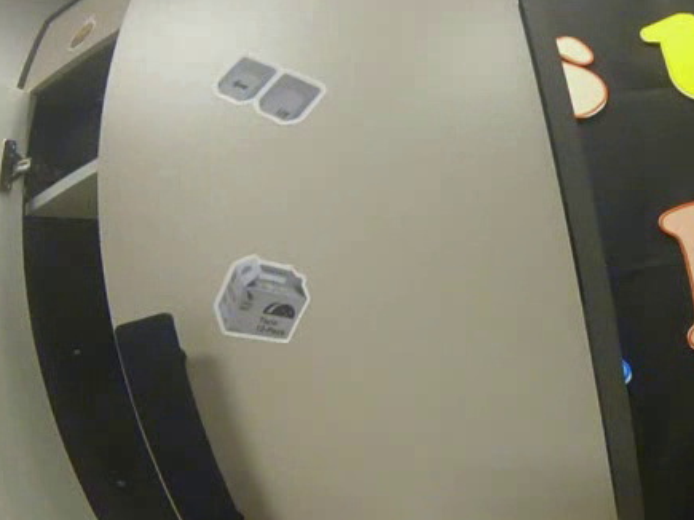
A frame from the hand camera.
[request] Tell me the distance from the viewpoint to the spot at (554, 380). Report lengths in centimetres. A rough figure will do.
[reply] About 24 centimetres
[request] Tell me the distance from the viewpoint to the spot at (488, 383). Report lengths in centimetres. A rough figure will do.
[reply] About 25 centimetres
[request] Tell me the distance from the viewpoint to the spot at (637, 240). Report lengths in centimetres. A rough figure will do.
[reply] About 75 centimetres
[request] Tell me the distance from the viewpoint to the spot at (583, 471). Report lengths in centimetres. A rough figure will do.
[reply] About 24 centimetres
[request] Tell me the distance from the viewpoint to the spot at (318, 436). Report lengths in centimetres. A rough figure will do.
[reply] About 25 centimetres
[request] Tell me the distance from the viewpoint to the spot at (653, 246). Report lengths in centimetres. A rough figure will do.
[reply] About 75 centimetres
